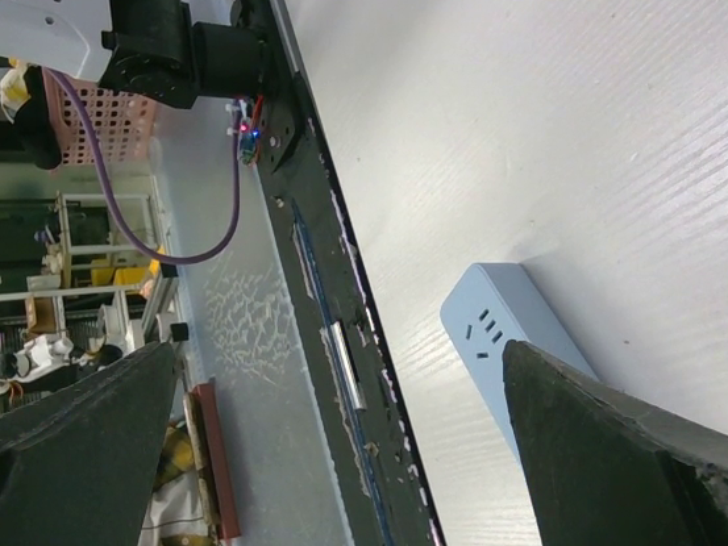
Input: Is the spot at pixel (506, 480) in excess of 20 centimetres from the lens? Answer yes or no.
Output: yes
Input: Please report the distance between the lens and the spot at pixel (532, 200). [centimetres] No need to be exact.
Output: 27 centimetres
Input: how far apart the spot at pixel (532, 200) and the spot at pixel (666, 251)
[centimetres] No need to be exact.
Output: 7 centimetres
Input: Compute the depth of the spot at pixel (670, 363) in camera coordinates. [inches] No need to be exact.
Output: 9 inches
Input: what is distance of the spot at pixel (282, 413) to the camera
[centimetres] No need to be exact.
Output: 55 centimetres
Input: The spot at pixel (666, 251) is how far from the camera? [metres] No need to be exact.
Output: 0.22 metres
